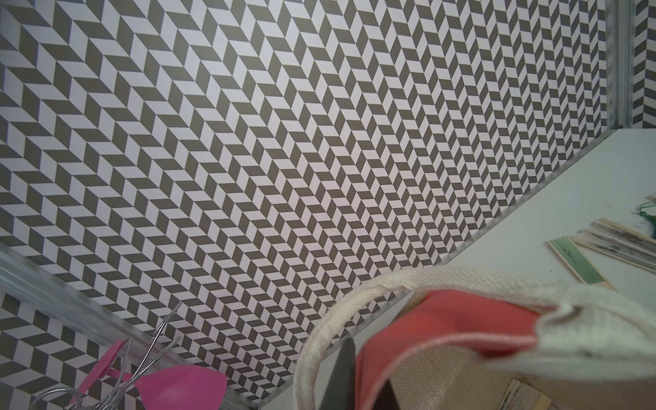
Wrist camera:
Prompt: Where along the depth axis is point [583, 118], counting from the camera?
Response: About 22.8in

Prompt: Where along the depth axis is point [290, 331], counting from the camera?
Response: About 20.6in

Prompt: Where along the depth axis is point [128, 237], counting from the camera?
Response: About 14.8in

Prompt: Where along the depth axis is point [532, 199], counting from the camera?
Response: About 22.4in

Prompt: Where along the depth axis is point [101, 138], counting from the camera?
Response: About 12.9in

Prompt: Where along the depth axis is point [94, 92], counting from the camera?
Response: About 12.2in

